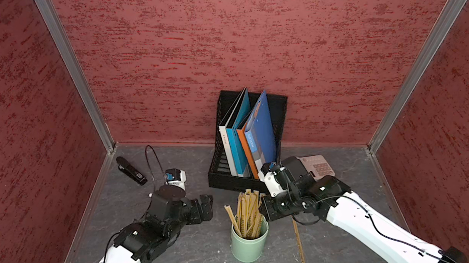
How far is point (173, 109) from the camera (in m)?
1.113
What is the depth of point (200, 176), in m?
1.131
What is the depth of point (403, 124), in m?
1.072
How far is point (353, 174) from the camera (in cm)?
113.6
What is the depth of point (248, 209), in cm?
82.4
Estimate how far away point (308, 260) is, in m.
0.901
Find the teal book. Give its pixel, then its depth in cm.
(244, 110), 92.5 cm
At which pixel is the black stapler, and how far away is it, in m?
(123, 163), 1.112 m
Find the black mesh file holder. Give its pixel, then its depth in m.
(220, 173), 1.154 m
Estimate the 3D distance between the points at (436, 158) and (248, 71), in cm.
68.8
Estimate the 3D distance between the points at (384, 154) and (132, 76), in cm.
108.4
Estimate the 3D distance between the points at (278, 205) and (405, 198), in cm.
66.9
